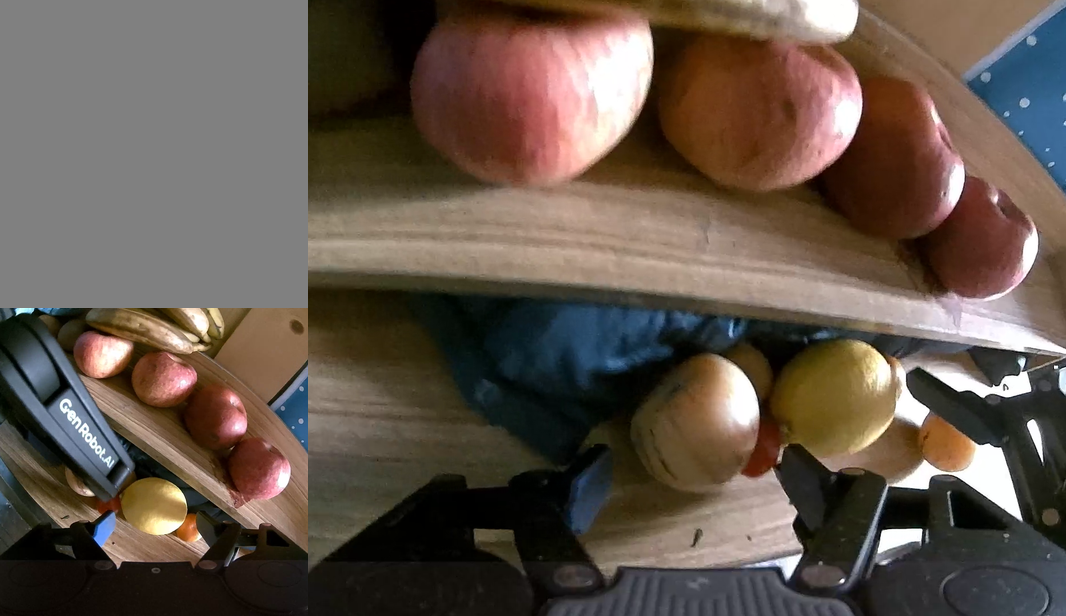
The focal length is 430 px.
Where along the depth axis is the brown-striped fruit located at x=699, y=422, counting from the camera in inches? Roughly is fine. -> 5 in
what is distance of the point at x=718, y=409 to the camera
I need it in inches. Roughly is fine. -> 5 in
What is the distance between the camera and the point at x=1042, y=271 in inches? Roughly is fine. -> 12 in
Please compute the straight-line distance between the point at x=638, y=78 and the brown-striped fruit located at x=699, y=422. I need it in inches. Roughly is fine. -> 4 in
